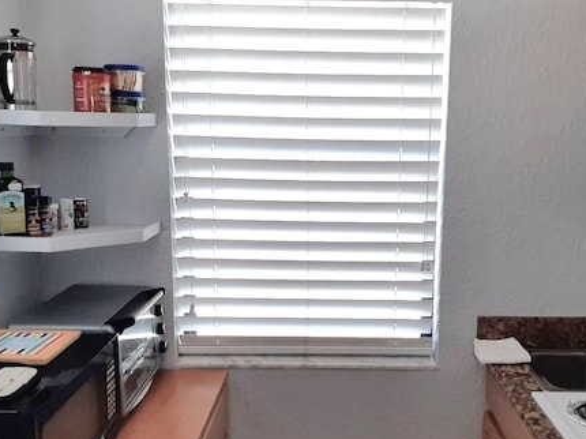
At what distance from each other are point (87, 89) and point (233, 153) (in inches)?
20.4

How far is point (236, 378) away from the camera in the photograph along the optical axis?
2367mm

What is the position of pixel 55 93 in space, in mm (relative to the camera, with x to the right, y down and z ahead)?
(-807, -428, 2259)

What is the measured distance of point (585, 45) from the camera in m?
2.14

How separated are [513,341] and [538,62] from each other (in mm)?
981

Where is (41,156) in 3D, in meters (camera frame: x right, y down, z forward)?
(-0.87, -0.22, 2.31)

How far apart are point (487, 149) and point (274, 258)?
845 mm

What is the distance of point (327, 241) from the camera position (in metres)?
2.31

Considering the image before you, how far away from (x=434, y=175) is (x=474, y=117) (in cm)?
24

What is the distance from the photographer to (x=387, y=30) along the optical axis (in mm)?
2190

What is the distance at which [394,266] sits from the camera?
232cm

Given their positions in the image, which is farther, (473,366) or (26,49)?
(473,366)

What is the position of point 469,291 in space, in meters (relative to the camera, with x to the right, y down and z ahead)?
(0.64, 0.26, 2.29)

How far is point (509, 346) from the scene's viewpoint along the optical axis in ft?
7.31

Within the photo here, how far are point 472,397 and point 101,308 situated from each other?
1.35 metres

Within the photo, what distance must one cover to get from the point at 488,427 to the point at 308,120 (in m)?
1.26

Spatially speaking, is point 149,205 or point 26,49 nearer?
point 26,49

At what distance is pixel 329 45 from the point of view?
2212mm

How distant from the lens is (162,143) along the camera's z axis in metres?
2.28

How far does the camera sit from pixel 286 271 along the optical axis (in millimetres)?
2346

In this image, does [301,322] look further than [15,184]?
Yes
